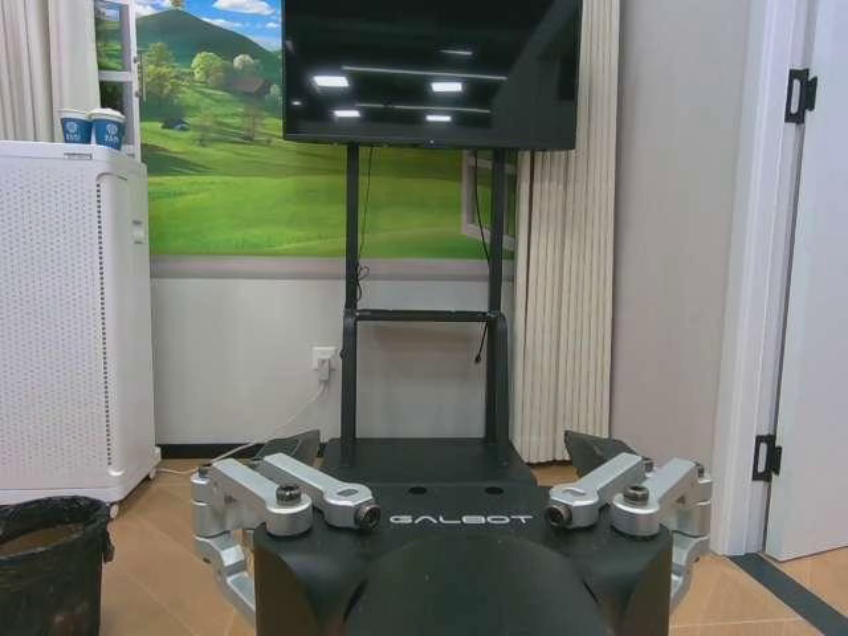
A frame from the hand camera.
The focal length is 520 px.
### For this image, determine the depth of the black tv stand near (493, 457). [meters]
1.822 metres.

